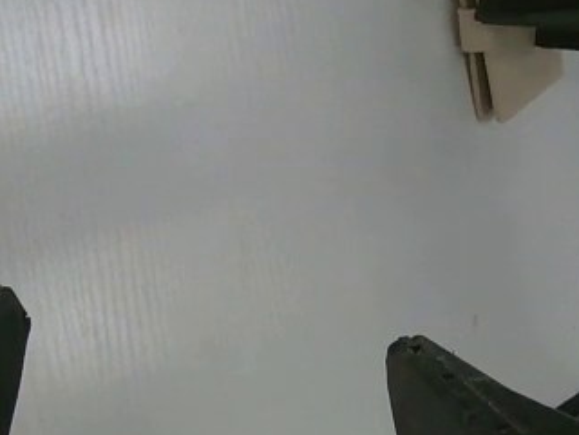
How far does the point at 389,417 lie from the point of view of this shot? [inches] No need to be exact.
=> 15 in
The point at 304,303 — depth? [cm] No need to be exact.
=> 33 cm
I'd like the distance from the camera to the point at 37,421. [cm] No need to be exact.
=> 25 cm
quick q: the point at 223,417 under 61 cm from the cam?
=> yep
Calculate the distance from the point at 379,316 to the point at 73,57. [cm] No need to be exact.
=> 20 cm
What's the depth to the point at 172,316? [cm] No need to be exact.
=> 28 cm
